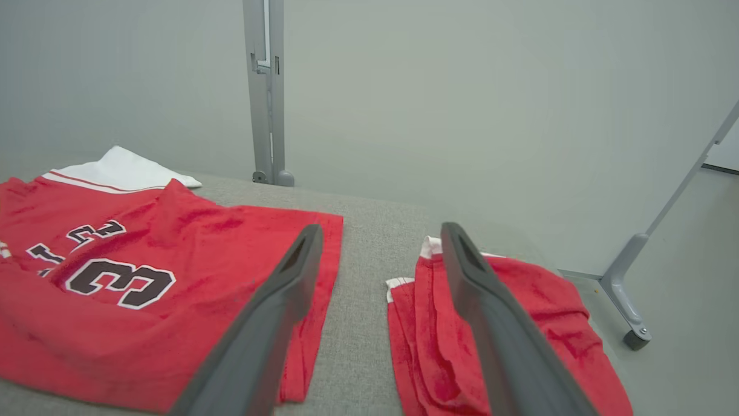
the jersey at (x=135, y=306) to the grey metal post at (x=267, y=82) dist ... 21.7 in
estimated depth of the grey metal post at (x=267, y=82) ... 25.6 in
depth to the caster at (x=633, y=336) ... 29.2 in
